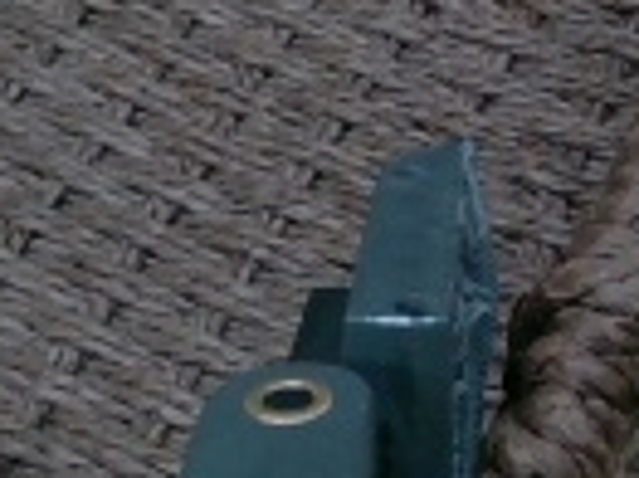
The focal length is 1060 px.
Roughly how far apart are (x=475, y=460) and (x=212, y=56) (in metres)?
0.166

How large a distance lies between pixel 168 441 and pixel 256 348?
0.022 m

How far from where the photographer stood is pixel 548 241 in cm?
19.4

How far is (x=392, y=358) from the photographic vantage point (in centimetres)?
7.6

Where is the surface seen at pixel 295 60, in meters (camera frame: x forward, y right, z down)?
(0.226, -0.004, -0.038)

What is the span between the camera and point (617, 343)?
80 mm

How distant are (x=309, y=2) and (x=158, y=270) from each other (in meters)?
0.068

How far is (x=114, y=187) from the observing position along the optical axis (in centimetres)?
22.1

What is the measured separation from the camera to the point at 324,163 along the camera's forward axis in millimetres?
213

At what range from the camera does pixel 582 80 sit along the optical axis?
0.208m

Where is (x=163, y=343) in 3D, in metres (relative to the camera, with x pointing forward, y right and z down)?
(0.202, -0.027, 0.019)

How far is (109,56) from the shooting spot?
237mm

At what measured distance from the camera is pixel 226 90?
0.227 meters

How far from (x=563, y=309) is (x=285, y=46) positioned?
0.509ft

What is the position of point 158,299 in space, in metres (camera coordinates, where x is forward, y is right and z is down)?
(0.207, -0.029, 0.011)

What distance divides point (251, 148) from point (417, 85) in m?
0.036

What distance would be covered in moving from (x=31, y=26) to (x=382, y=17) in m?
0.079

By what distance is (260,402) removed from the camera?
73 millimetres
